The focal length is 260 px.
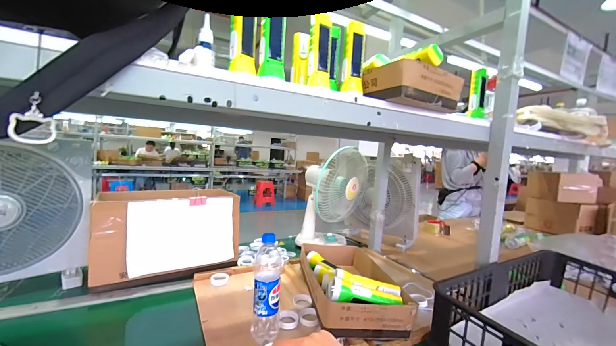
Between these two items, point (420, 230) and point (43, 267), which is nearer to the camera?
point (43, 267)

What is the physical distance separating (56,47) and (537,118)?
1373 millimetres

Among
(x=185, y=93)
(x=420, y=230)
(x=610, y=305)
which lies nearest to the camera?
(x=185, y=93)

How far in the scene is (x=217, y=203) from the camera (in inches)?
35.01

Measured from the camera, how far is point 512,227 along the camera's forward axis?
1.594 metres

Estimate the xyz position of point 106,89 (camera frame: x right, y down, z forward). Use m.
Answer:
(-0.261, -0.108, 0.343)

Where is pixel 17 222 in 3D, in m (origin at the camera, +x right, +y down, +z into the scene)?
(-0.759, 0.130, 0.692)

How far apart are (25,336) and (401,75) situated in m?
1.159

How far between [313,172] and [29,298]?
98.7 cm

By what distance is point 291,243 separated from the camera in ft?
4.142

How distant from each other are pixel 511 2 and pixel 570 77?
1.302m

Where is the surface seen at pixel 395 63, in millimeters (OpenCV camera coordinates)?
(174, -220, 530)

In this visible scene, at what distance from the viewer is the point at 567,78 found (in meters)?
1.549

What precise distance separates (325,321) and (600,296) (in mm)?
892

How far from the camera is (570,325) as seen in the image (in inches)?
27.72

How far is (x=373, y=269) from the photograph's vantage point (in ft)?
2.806

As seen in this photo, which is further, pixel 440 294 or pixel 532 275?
pixel 532 275

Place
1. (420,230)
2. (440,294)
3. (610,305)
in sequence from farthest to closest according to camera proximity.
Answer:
(420,230) → (610,305) → (440,294)

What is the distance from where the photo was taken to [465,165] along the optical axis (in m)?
2.053

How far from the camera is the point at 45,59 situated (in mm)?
312

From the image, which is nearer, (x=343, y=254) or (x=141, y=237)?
(x=141, y=237)

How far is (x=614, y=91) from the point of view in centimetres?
182.0

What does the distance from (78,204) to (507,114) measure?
1263mm
